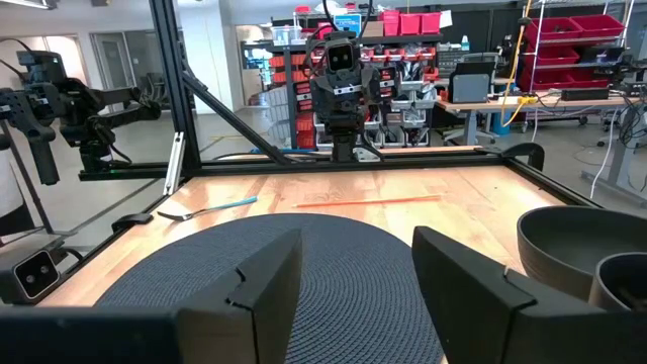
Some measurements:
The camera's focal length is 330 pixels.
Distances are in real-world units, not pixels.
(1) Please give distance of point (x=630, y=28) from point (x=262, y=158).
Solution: 5.39m
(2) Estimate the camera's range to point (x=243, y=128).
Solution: 0.73m
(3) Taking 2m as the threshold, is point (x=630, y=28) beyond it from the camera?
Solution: Yep
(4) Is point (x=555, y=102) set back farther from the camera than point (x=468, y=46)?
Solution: Nope
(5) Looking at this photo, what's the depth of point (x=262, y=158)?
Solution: 0.82m
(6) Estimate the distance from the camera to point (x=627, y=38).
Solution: 3.97m
